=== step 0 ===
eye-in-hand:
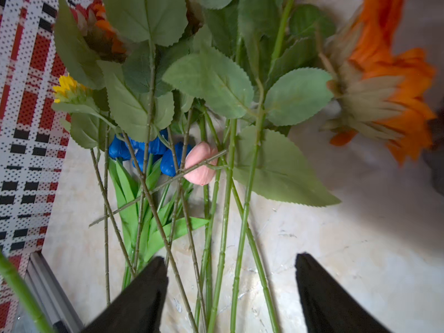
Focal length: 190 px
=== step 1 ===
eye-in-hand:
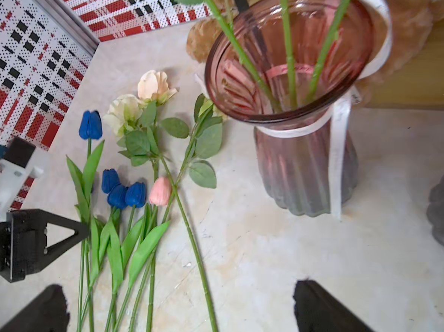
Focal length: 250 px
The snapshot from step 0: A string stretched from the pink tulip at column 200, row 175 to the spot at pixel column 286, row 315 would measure 14.3 cm.
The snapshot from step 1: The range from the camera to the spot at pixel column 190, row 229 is 38.1 cm.
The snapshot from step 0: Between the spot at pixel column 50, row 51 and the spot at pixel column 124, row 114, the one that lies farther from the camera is the spot at pixel column 50, row 51.
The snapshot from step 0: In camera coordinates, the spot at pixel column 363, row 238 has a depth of 14.0 cm.
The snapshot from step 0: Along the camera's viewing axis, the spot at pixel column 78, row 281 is 36.2 cm out.
